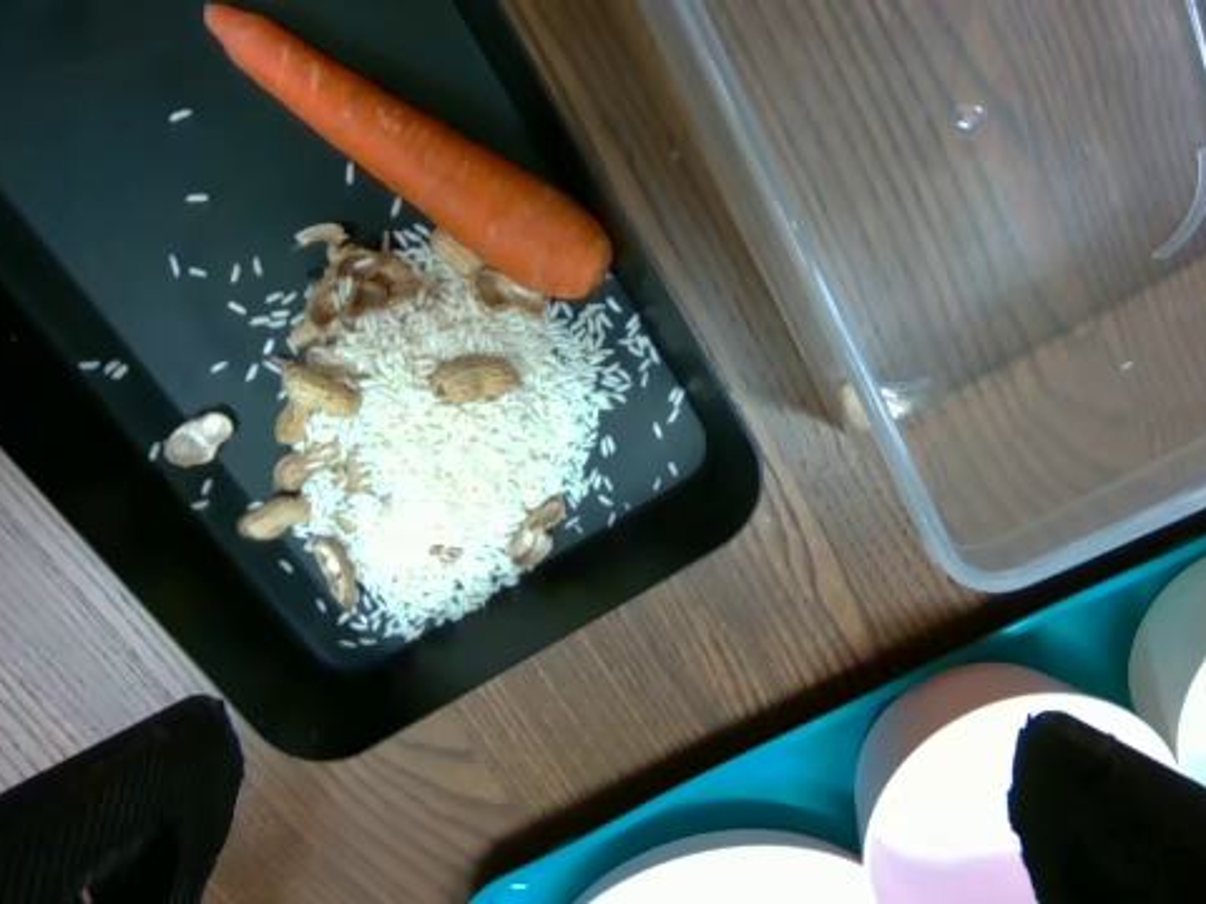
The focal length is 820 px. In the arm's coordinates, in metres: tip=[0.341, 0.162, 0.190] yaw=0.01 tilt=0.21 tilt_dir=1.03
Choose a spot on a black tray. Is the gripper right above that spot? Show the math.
Black tray: pixel (13, 174)
Where the gripper would land: (564, 400)
Error right in the image ≈ -0.166 m
Error up in the image ≈ 0.073 m
Image right, in the arm's axes = (cos(yaw), sin(yaw)) = (cos(0.01), sin(0.01)) = (1.000, 0.010)
Image up, in the arm's axes = (-sin(yaw), cos(yaw)) = (-0.010, 1.000)
Move = error right · image right + error up · image up = -0.166 · (1.000, 0.010) + 0.073 · (-0.010, 1.000) = (-0.167, 0.071) m
New position = tip + move = (0.341, 0.162) + (-0.167, 0.071) = (0.174, 0.233) m
Distance to move = √((-0.167)² + 0.071²) = 0.181 m
Lined up (within 0.02 m)? 0.181 ≥ 0.02, so no
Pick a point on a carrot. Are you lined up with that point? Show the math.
Carrot: pixel (528, 229)
Where the gripper would land: (564, 400)
Error right in the image ≈ -0.010 m
Error up in the image ≈ 0.057 m
Image right, in the arm's axes = (cos(yaw), sin(yaw)) = (cos(0.01), sin(0.01)) = (1.000, 0.010)
Image up, in the arm's axes = (-sin(yaw), cos(yaw)) = (-0.010, 1.000)
Move = error right · image right + error up · image up = -0.010 · (1.000, 0.010) + 0.057 · (-0.010, 1.000) = (-0.011, 0.057) m
New position = tip + move = (0.341, 0.162) + (-0.011, 0.057) = (0.330, 0.219) m
Distance to move = √((-0.011)² + 0.057²) = 0.058 m
Lined up (within 0.02 m)? 0.058 ≥ 0.02, so no
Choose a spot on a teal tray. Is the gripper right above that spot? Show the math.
Teal tray: pixel (785, 789)
Where the gripper would land: (564, 400)
Error right in the image ≈ 0.088 m
Error up in the image ≈ -0.165 m
Image right, in the arm's axes = (cos(yaw), sin(yaw)) = (cos(0.01), sin(0.01)) = (1.000, 0.010)
Image up, in the arm's axes = (-sin(yaw), cos(yaw)) = (-0.010, 1.000)
Move = error right · image right + error up · image up = 0.088 · (1.000, 0.010) + (-0.165) · (-0.010, 1.000) = (0.090, -0.164) m
New position = tip + move = (0.341, 0.162) + (0.090, -0.164) = (0.431, -0.002) m
Distance to move = √(0.090² + (-0.164)²) = 0.187 m
Lined up (within 0.02 m)? 0.187 ≥ 0.02, so no
